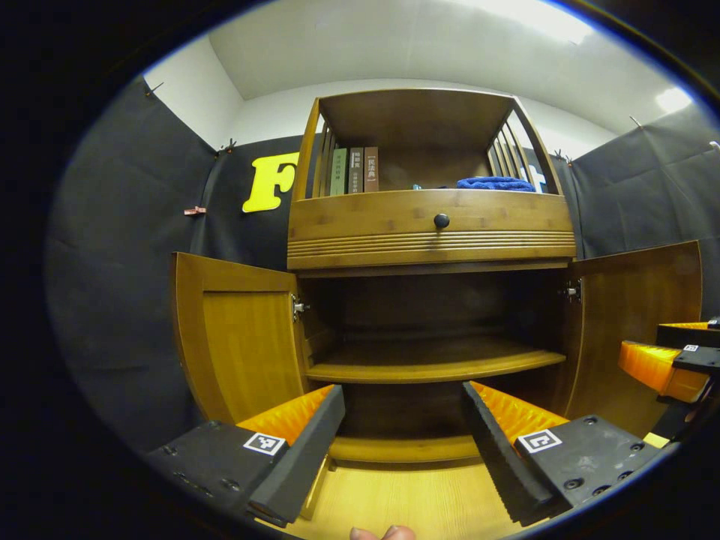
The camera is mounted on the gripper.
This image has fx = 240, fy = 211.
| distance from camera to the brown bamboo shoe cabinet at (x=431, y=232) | 38.4 centimetres. |
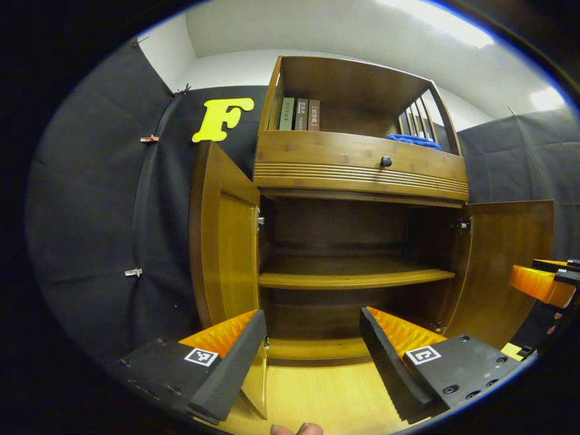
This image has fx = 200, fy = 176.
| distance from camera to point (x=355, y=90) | 60.6 centimetres. |
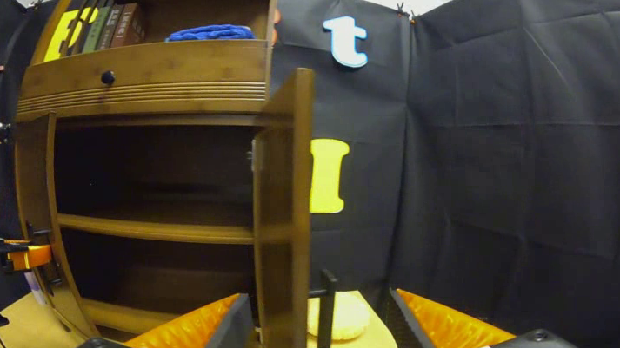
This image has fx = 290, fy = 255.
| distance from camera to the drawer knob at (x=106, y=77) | 35.9 centimetres. |
